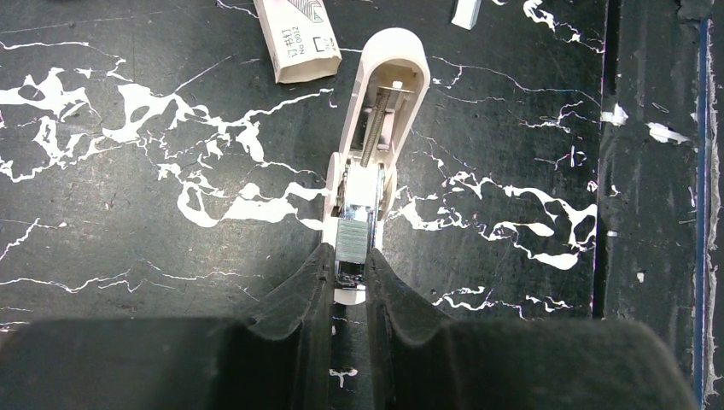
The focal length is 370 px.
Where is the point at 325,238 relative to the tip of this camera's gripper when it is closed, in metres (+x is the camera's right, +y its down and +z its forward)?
(-0.011, -0.004, 0.021)

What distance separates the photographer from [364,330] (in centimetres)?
17.1

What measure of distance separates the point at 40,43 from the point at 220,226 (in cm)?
11.1

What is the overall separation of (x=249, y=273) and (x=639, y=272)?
0.703ft

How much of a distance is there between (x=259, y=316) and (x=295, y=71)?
12.2 centimetres

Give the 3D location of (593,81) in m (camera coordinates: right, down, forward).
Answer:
(0.142, -0.075, 0.217)

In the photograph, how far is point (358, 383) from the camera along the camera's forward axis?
16.8 cm

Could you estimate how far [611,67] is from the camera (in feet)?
0.73

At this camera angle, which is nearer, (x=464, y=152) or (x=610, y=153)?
(x=464, y=152)

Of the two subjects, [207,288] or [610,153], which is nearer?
[207,288]

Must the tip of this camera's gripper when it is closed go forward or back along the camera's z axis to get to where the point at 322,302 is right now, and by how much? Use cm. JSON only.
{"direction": "back", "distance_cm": 5.8}

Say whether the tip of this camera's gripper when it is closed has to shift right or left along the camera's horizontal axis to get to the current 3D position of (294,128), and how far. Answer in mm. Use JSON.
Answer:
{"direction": "left", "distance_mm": 26}

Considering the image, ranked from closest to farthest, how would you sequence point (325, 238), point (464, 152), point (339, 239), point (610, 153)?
point (339, 239) → point (325, 238) → point (464, 152) → point (610, 153)

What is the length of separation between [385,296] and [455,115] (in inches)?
5.25

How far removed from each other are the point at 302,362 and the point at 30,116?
17.4 centimetres

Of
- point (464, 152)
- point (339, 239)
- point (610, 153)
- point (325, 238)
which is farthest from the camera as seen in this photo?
point (610, 153)

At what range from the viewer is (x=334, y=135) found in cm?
18.0

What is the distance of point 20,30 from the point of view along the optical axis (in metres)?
0.16

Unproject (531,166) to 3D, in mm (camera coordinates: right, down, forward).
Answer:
(96, -23, 200)

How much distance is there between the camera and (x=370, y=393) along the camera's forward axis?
0.17m

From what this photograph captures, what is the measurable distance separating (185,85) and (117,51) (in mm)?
33

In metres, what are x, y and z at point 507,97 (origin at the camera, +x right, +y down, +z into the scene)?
(0.084, -0.061, 0.203)

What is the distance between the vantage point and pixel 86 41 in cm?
16.3

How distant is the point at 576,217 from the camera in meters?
0.20

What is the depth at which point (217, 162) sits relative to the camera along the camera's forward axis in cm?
16.8

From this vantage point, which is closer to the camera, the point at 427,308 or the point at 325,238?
the point at 427,308

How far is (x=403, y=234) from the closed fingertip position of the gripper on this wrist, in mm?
41
